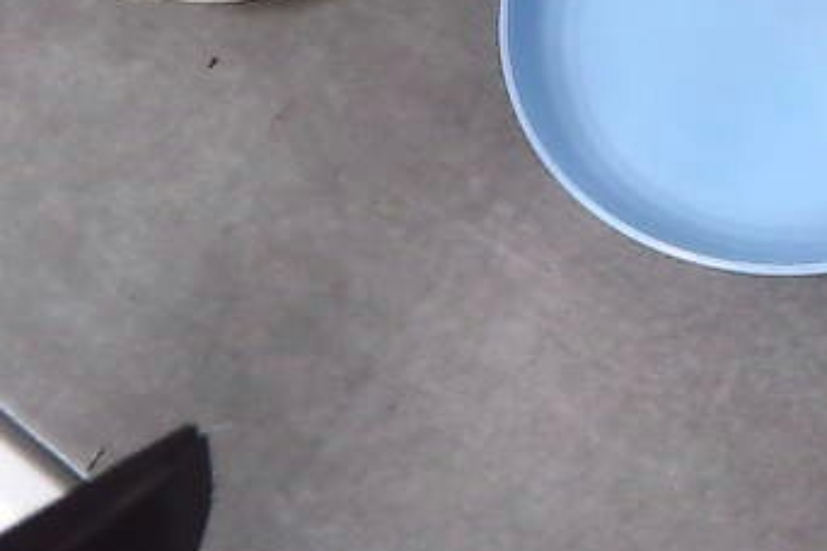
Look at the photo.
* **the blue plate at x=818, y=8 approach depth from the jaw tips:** 26.2 cm
